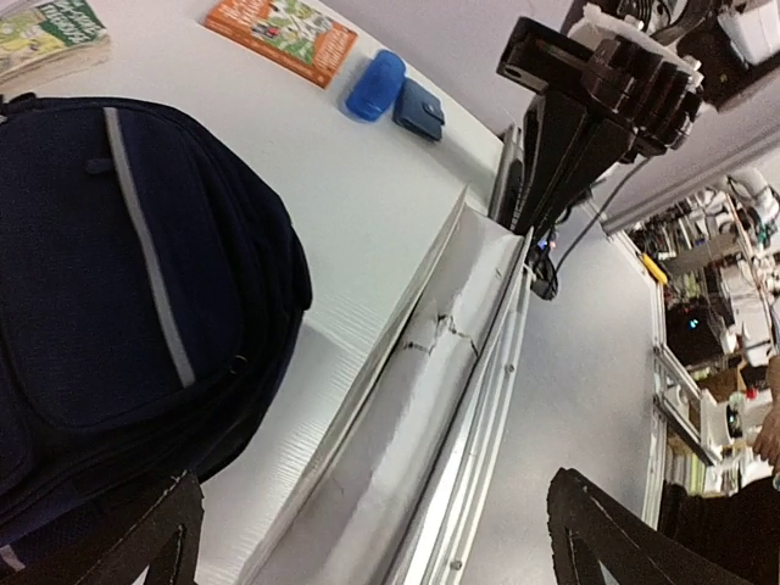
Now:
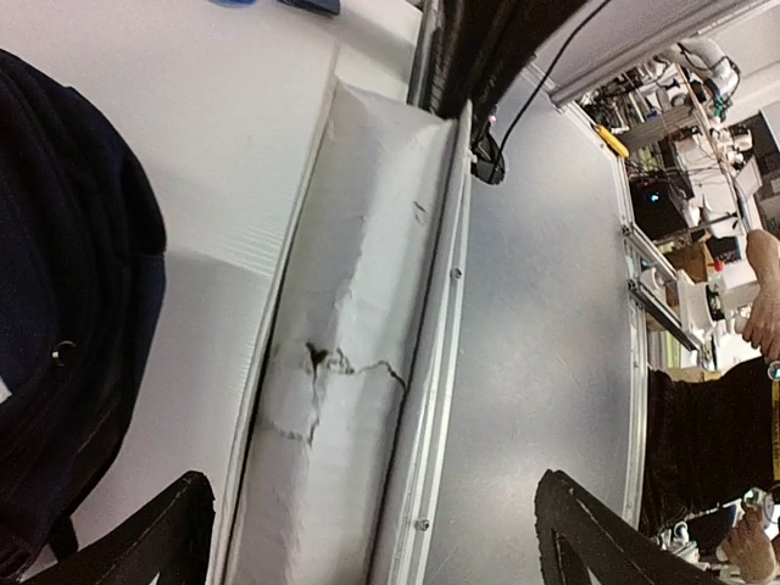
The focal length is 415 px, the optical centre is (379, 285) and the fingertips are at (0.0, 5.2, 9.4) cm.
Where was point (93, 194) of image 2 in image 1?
[269, 256]
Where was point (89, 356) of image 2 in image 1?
[252, 372]
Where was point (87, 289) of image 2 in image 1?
[261, 323]
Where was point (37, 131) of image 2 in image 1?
[232, 199]
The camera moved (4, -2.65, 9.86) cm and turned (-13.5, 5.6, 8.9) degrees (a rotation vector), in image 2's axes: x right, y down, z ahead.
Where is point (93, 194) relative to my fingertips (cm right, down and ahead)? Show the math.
Match in image 1: (269, 256)
Lens distortion: too large to triangulate
Depth ≈ 19.5 cm
Right of the camera ≈ -16.4 cm
Down from the camera ≈ -5.2 cm
From the fingertips = (right, down, depth) - fingertips = (-16.4, -5.2, 19.5) - (0.0, 5.2, 9.4) = (-16.4, -10.4, 10.1) cm
Between the fingers? no
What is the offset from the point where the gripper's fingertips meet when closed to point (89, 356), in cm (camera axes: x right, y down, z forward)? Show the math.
Match in image 1: (252, 372)
Lens distortion: too large to triangulate
Depth ≈ 18.0 cm
Right of the camera ≈ -15.3 cm
Down from the camera ≈ 3.8 cm
From the fingertips = (right, down, depth) - fingertips = (-15.3, 3.8, 18.0) - (0.0, 5.2, 9.4) = (-15.3, -1.4, 8.6) cm
Between the fingers? no
